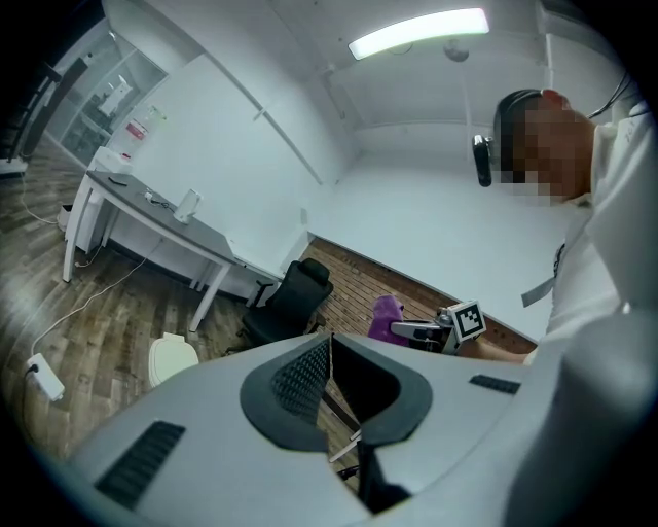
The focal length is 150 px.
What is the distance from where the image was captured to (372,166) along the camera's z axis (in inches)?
82.10

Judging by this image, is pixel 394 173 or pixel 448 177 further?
pixel 394 173

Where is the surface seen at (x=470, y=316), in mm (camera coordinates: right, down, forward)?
(263, 112, 223)

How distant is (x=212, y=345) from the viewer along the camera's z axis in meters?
1.013

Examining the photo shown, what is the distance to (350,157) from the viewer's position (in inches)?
90.59

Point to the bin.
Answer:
(171, 359)

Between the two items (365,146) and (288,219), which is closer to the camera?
(288,219)

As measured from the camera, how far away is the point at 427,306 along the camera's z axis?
1.146m

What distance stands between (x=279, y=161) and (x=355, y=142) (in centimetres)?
139.9

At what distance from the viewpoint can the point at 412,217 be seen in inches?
55.60

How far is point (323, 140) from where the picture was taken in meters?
1.891

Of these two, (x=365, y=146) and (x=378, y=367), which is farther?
(x=365, y=146)

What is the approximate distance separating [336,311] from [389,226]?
1.022 metres

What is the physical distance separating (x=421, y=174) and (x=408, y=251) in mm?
1032

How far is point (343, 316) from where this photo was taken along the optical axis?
58.94 inches

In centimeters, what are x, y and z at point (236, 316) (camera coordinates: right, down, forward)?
(-111.4, 72.0, 164.5)

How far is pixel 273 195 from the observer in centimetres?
176.9

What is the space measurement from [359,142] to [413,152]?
3.050 ft
